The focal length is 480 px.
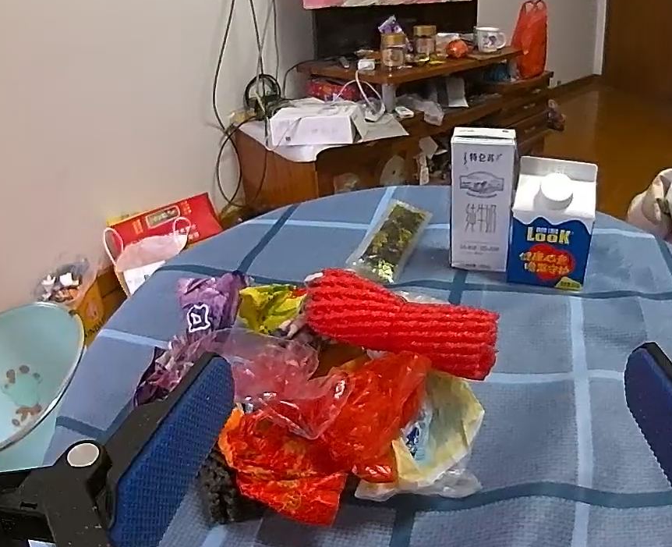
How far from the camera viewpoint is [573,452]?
26.0 centimetres

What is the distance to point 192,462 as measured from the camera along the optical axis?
0.093 meters

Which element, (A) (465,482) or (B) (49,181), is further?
(B) (49,181)

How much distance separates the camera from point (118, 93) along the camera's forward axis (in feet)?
4.434

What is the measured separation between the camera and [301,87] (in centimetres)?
176.3

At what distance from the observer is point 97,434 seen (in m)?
0.313

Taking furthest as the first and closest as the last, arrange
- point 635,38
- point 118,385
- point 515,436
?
point 635,38 > point 118,385 > point 515,436

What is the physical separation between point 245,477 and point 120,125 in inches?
57.03

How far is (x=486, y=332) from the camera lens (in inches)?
9.40

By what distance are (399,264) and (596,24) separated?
403.3 cm

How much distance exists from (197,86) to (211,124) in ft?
0.488

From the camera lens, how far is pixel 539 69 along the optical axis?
193.0 centimetres

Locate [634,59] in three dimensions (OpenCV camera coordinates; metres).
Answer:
(2.407, -1.733, 3.111)

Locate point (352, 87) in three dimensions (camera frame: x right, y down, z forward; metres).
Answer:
(0.044, -0.621, 1.542)

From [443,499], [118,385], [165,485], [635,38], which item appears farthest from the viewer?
[635,38]

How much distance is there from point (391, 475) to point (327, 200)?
0.412 metres

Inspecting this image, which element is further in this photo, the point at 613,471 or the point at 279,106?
the point at 279,106

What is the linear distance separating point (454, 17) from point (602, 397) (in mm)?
2040

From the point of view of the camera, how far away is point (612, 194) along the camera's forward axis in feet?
6.049

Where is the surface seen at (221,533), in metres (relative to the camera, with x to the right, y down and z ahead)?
(-0.074, 0.156, 0.255)

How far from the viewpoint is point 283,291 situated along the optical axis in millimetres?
393

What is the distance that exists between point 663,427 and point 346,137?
1.297 m
